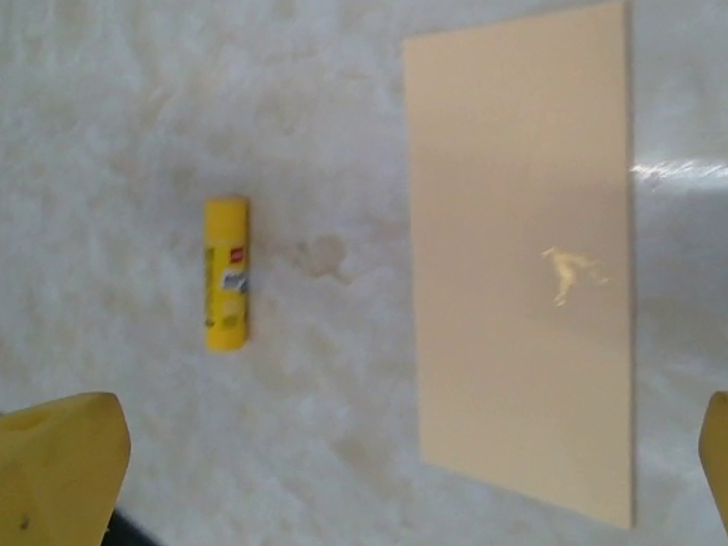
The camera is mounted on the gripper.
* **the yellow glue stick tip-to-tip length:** 4 inches
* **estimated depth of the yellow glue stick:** 14 inches
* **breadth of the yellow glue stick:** 1 inch
